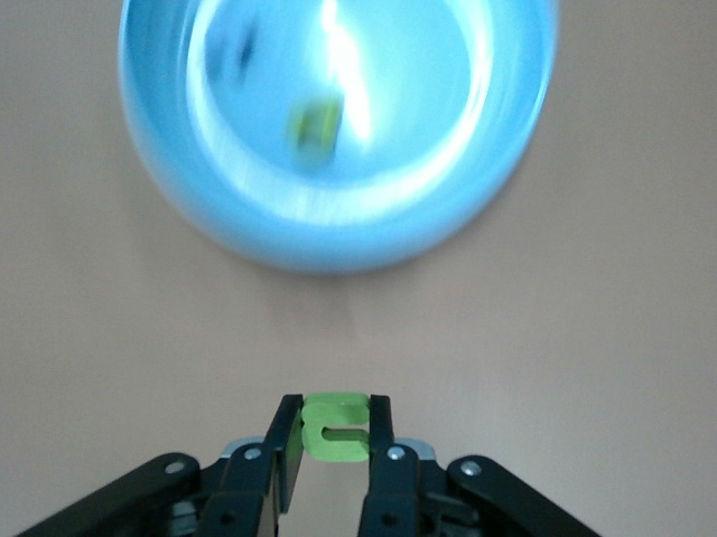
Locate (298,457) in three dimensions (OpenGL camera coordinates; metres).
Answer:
(-0.022, -0.064, -0.151)

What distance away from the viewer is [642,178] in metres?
0.217

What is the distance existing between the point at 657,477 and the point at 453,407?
10.9 centimetres

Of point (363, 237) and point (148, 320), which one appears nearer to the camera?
point (363, 237)

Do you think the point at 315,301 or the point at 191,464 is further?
the point at 315,301

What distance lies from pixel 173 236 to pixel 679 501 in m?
0.292

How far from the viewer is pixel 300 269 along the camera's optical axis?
8.77 inches

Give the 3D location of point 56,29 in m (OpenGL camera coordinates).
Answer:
(-0.159, 0.127, -0.225)

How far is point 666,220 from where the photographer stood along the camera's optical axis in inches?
8.55

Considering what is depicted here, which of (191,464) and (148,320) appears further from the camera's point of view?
(148,320)

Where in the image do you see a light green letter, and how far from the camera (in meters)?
[335, 426], 0.146 meters

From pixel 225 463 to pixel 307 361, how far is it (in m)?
0.104

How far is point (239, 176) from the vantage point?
21.2 centimetres

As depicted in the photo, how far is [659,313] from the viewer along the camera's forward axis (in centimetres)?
21.8

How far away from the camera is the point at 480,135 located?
0.207m

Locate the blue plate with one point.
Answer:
[203,190]

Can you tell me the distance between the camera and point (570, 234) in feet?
0.717

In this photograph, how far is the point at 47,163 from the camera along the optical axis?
226mm

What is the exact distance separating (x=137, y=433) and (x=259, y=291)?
100 millimetres
